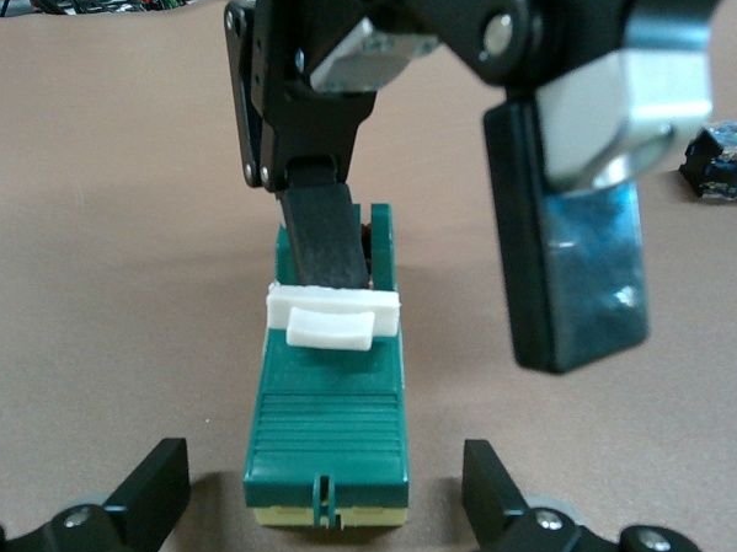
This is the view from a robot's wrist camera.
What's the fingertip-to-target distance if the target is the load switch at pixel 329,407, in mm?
The gap from the gripper tips to the load switch at pixel 329,407 is around 39 mm.
